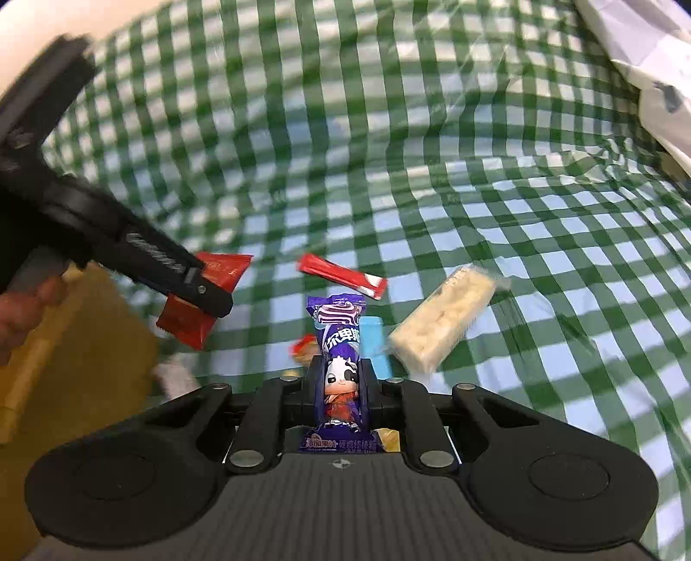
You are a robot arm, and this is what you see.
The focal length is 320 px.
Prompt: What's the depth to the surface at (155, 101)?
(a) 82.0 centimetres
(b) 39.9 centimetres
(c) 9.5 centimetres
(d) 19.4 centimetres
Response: (b) 39.9 centimetres

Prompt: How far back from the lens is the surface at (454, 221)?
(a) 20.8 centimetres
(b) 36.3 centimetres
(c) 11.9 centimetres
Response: (b) 36.3 centimetres

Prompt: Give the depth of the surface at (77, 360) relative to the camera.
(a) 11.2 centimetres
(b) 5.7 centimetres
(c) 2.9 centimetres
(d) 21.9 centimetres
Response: (d) 21.9 centimetres

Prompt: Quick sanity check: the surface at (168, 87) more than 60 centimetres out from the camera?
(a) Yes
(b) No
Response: (b) No

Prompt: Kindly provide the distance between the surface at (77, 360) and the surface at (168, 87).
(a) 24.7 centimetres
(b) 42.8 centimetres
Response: (b) 42.8 centimetres

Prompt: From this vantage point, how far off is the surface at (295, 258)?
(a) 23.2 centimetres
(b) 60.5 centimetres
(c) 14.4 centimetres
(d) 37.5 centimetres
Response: (d) 37.5 centimetres

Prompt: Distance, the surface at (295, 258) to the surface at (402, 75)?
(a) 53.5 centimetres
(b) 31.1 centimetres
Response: (b) 31.1 centimetres

